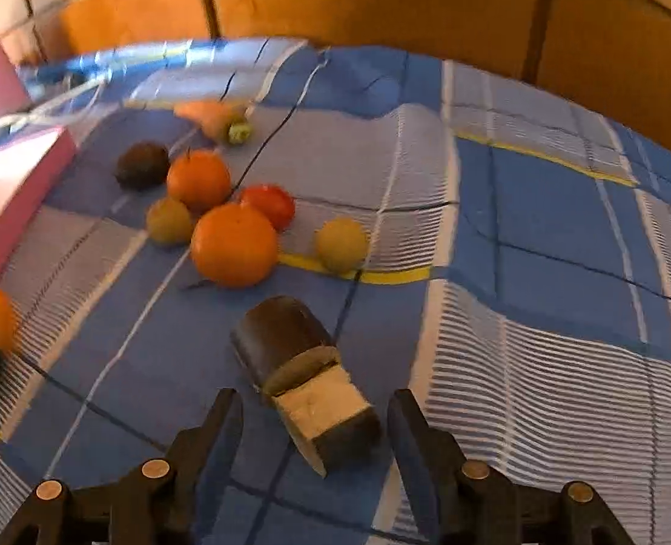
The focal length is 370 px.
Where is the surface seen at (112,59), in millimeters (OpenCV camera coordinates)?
(-329, -333, 422)

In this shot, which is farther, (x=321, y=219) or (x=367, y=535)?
(x=321, y=219)

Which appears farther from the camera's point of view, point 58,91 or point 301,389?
point 58,91

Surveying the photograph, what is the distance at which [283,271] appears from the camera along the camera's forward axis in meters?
0.183

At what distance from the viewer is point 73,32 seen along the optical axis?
1.297 feet

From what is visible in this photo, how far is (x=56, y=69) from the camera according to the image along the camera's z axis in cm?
43.0

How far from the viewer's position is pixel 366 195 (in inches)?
8.51

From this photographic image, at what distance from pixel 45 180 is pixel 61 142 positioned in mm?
43

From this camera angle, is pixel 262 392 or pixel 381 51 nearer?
pixel 262 392

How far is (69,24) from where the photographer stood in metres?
0.383

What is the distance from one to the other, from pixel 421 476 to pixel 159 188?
0.237 meters

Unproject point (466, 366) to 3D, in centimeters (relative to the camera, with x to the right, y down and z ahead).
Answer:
(5.1, 3.5, 13.5)

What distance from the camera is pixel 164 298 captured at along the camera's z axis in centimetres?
17.2

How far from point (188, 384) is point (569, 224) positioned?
0.234 m

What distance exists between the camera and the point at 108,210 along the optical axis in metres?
0.220

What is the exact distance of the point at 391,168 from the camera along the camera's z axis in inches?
8.97

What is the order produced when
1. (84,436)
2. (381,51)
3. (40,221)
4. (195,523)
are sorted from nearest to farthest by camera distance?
(195,523) < (84,436) < (40,221) < (381,51)

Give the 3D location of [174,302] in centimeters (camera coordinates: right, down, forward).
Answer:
(-7.9, 1.4, 17.0)

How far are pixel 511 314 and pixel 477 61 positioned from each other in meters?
0.328

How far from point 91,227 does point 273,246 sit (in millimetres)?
142

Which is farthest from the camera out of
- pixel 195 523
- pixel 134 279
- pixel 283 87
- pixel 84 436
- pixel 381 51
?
pixel 381 51

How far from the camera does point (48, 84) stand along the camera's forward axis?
45.3 cm

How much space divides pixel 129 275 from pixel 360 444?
152 millimetres
